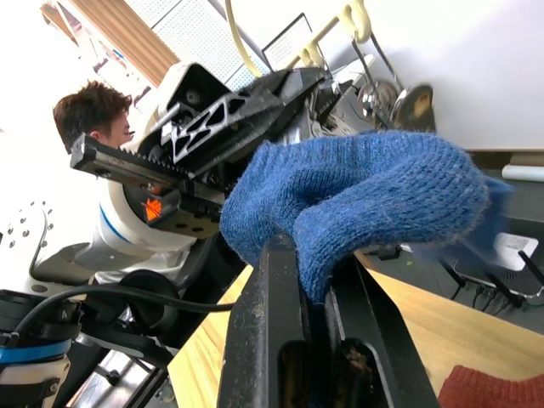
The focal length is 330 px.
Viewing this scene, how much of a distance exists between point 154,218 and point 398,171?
0.115 m

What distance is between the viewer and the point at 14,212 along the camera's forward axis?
0.729 feet

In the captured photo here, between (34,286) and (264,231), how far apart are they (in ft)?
0.628

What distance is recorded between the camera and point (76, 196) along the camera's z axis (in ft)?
0.656

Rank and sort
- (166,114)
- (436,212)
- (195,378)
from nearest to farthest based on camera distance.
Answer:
1. (436,212)
2. (166,114)
3. (195,378)

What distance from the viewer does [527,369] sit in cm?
22.1

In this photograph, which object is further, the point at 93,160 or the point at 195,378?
the point at 195,378

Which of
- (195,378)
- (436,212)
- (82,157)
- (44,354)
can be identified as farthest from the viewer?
(195,378)

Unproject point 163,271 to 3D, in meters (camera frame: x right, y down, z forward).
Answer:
(-0.344, 0.222, 1.045)

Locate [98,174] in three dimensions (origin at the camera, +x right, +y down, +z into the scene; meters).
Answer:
(-0.068, -0.010, 0.129)

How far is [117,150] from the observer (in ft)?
0.416

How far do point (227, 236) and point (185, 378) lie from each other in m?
0.487

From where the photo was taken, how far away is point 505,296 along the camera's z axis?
2.730 ft

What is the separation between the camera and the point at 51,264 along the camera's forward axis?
0.670ft

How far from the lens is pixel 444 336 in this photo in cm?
27.5

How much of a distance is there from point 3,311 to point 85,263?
0.184 ft

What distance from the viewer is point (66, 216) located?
19.9 centimetres

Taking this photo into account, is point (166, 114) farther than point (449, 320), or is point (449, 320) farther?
point (449, 320)

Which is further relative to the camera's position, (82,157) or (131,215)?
(131,215)

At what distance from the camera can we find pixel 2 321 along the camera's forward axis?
200mm

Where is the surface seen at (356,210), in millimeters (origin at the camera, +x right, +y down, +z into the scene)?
(17, 2, 67)

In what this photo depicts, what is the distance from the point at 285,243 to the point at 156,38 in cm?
45.4

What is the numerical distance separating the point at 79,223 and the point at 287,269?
16.9cm
